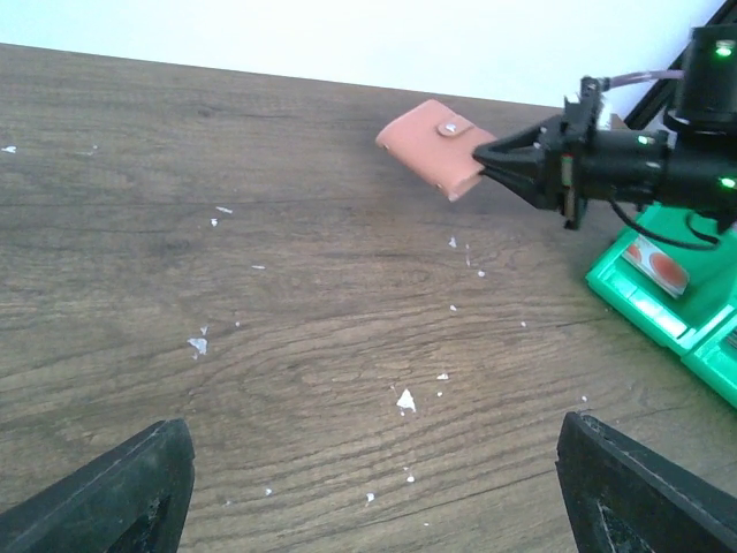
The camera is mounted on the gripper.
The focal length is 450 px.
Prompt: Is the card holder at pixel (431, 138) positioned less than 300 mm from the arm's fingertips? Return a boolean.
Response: False

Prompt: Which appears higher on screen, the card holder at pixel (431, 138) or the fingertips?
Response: The card holder at pixel (431, 138)

